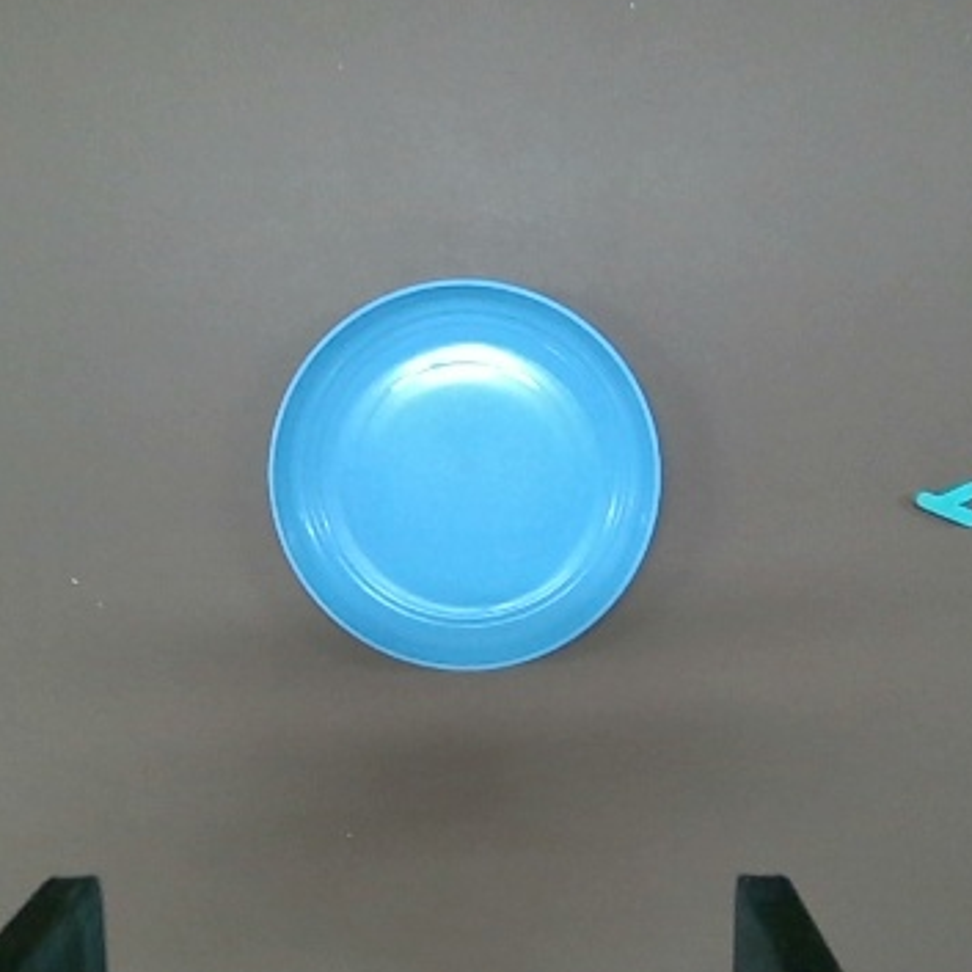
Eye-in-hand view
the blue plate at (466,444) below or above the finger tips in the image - above
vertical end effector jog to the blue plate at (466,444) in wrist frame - up: 0.05 meters
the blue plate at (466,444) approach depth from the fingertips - 0.39 meters
